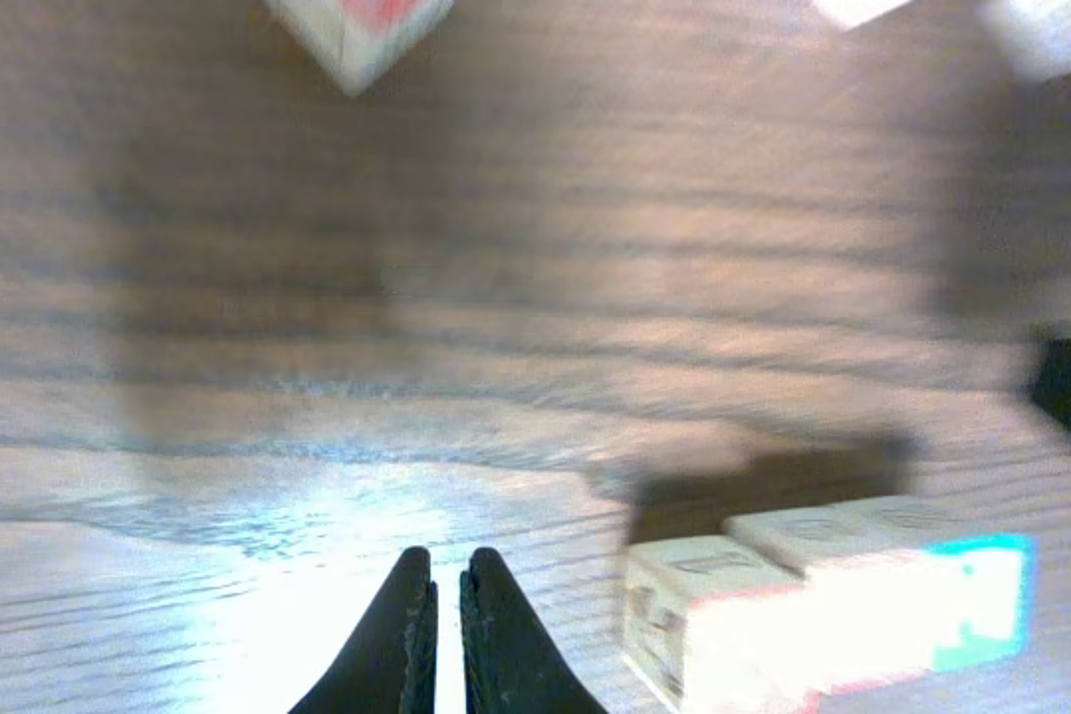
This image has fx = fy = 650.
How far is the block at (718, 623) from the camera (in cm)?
13.9
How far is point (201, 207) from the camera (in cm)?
12.5
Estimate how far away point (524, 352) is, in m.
0.15
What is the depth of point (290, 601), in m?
0.14
